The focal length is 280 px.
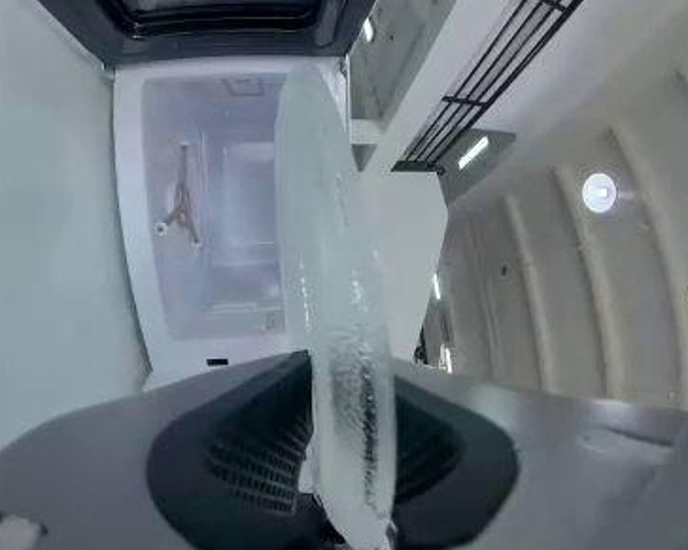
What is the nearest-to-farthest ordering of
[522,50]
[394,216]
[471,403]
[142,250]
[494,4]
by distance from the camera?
[471,403]
[142,250]
[494,4]
[522,50]
[394,216]

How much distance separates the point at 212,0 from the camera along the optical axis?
0.141 m

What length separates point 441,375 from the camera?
0.092 m

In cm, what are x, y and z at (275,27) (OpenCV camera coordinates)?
(-5.3, -19.2, 16.7)

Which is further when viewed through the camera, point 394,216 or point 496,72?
point 394,216

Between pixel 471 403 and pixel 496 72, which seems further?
pixel 496 72

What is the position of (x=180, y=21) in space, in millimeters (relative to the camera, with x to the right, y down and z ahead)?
(-129, -194, 147)

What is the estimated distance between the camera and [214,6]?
0.481 feet

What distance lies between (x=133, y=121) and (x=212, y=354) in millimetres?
267

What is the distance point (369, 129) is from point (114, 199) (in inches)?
130.38

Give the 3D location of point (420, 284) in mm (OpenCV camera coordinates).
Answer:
(951, 131, 3538)

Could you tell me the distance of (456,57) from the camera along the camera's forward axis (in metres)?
1.946

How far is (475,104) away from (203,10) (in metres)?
3.577

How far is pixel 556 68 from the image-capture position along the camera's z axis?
7.033ft

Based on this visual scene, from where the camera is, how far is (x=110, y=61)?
0.528 feet

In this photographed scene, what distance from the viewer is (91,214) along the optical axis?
0.207 metres

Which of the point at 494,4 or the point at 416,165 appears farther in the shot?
the point at 416,165

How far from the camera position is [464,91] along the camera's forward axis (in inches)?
102.77

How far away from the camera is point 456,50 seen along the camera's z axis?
186.4 cm

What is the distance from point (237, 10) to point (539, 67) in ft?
11.472

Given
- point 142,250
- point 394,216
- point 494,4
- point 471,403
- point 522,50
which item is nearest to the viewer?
point 471,403

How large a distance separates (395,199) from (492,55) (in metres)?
2.054

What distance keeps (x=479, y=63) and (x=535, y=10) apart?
2.455ft
